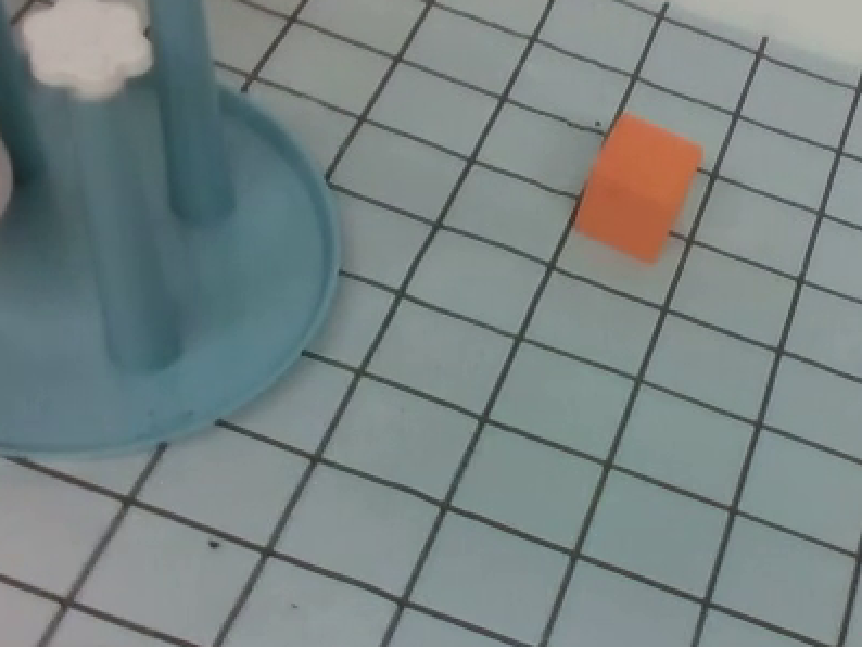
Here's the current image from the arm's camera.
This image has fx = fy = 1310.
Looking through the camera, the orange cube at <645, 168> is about 503 mm away.
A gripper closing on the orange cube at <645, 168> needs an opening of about 35 mm.
